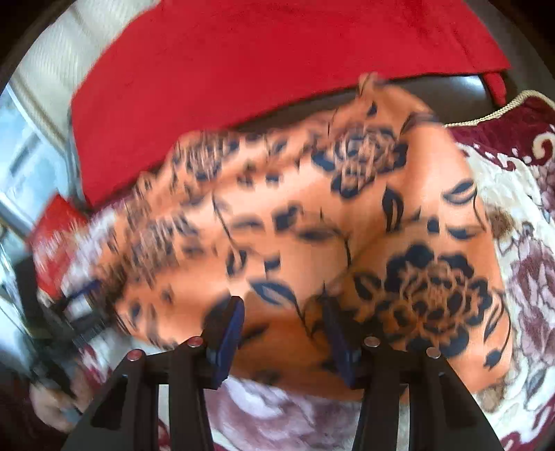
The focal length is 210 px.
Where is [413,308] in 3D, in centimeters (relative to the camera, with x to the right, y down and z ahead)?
(7.2, 3.6, 9.4)

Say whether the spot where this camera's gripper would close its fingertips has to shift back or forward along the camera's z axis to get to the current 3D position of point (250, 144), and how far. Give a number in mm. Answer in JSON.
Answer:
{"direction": "forward", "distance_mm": 68}

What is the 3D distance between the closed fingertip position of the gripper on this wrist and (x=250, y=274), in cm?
2.5

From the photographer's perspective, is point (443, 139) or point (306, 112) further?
point (306, 112)

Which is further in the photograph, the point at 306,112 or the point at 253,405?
the point at 306,112

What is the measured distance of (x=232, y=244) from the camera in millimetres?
152

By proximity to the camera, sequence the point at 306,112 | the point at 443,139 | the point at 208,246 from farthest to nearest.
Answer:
the point at 306,112 → the point at 208,246 → the point at 443,139

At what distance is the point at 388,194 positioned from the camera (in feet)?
0.392

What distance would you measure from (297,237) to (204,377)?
0.326 ft

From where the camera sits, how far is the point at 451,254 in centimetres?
9.0

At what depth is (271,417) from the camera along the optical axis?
10.5cm

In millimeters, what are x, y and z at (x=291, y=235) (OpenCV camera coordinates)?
(8, -4, 141)

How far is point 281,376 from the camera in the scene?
0.325 ft

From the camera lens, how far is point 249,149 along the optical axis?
197 mm

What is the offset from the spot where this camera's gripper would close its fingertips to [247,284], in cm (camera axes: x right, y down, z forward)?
(-2.1, -0.9, 0.1)

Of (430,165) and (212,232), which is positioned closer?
(430,165)

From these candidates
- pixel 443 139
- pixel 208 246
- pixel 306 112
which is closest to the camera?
pixel 443 139

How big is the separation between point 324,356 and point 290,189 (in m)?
0.117

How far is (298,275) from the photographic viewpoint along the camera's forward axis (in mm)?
124

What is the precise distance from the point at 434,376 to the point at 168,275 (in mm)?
177

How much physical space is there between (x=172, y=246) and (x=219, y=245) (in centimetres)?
5.3

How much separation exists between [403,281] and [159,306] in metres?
0.161

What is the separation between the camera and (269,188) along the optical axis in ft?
0.540

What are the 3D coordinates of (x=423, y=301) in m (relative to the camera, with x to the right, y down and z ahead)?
(0.077, 0.032, 0.093)

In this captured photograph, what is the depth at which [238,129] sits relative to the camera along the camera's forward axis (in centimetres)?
31.7

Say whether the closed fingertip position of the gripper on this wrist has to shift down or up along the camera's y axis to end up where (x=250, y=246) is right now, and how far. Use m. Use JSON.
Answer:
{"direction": "up", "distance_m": 0.033}

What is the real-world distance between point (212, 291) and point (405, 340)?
12.0 cm
